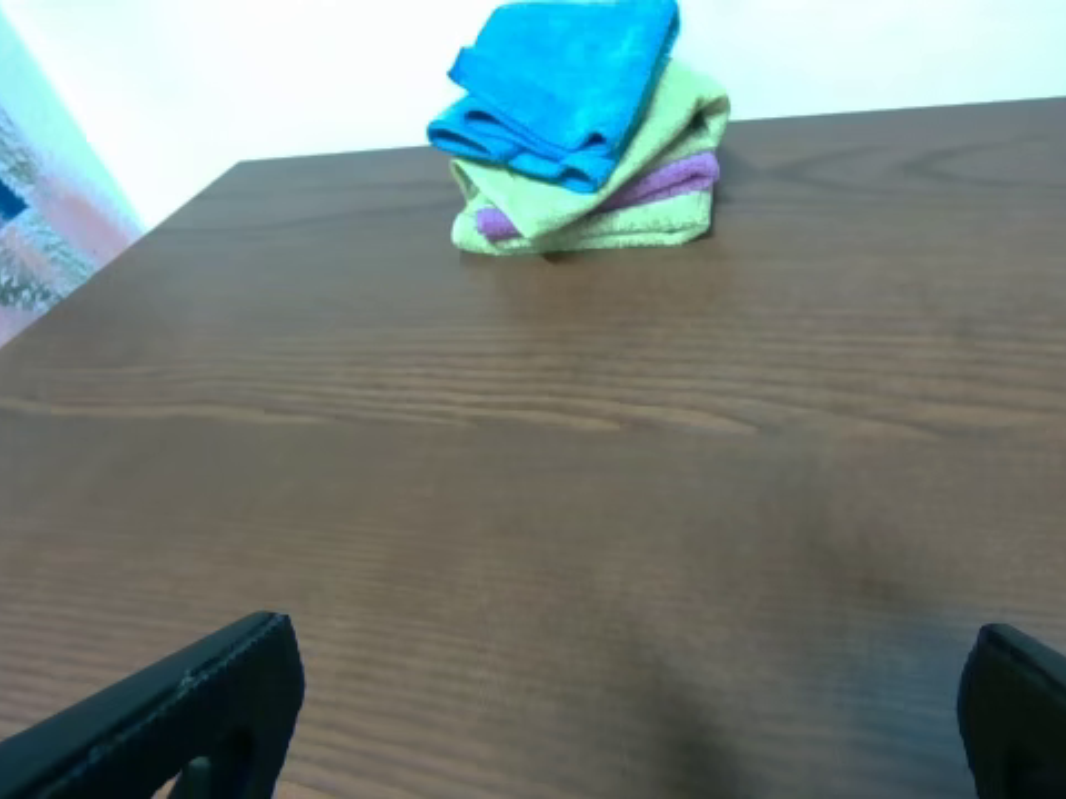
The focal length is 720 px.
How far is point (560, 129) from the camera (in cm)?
40.8
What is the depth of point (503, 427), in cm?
34.9
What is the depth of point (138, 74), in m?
0.675
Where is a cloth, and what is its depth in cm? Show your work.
Position in the image: (558, 69)
Endpoints: (476, 44), (642, 107)
Apparent span = √((642 - 476)² + (107 - 44)²) = 178 px
Physical span ≈ 10.7 cm
Depth = focal length × physical span / apparent span = 720 × 10.7 / 178 = 43.3 cm
